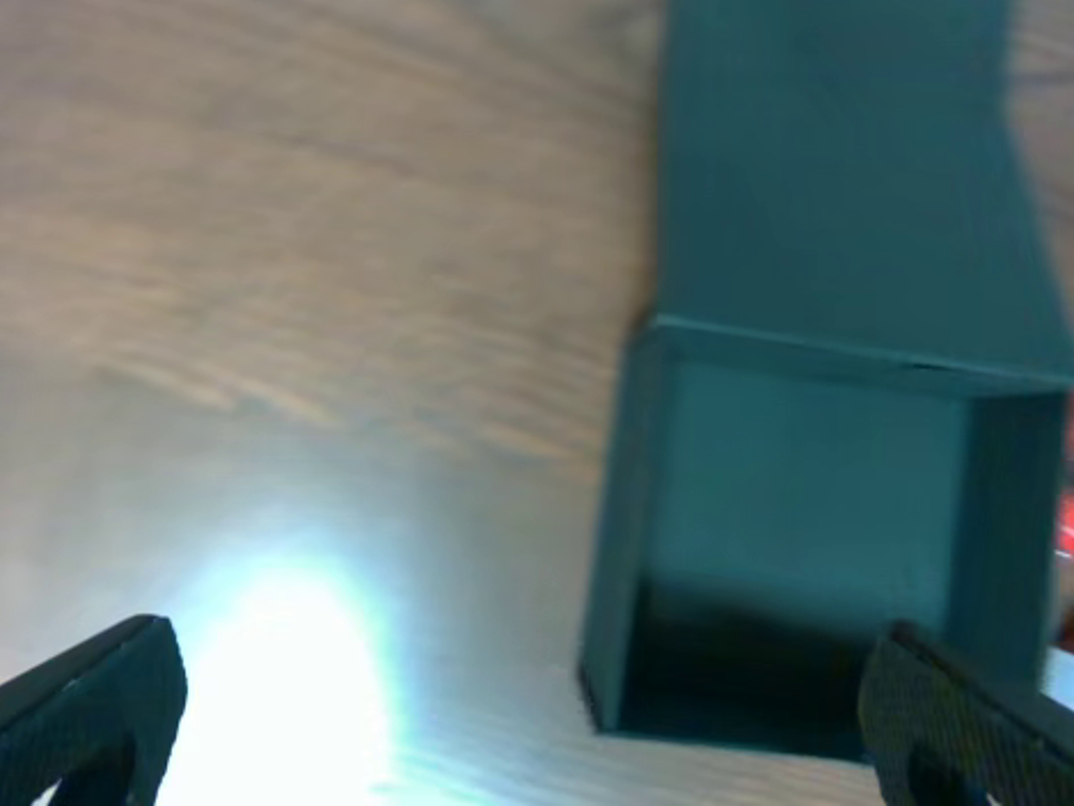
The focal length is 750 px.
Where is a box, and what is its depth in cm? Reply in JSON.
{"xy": [834, 454], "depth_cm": 40.5}
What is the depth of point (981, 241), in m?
0.366
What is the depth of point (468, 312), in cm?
40.3
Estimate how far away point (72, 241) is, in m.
0.397
